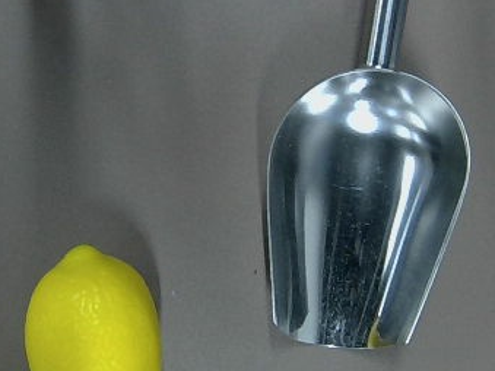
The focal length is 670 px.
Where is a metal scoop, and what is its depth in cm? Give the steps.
Location: (368, 152)
Edge pixels: (291, 109), (453, 109)
Size in the image = 453 − 291 = 162 px
Real size ≈ 7.6 cm
Depth = focal length × real size / size in the image = 670 × 7.6 / 162 = 31.4 cm
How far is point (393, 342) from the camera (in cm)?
34.1
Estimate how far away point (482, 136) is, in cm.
36.6
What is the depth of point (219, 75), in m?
0.369
